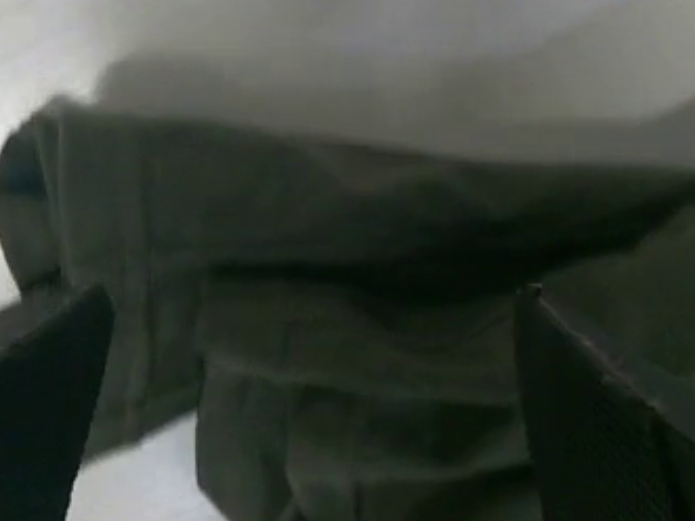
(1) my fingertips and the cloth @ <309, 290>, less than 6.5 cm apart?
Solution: No
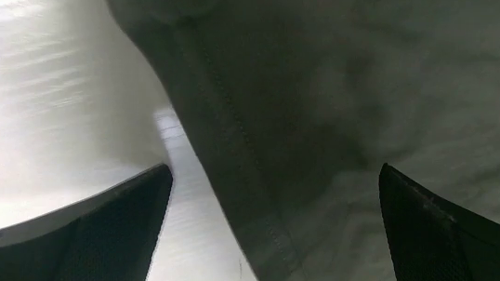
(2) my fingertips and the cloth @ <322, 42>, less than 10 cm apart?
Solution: Yes
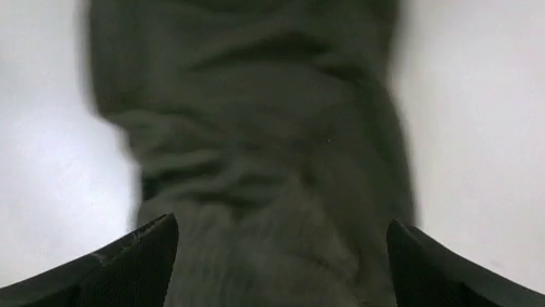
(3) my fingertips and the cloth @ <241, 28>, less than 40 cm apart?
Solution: Yes
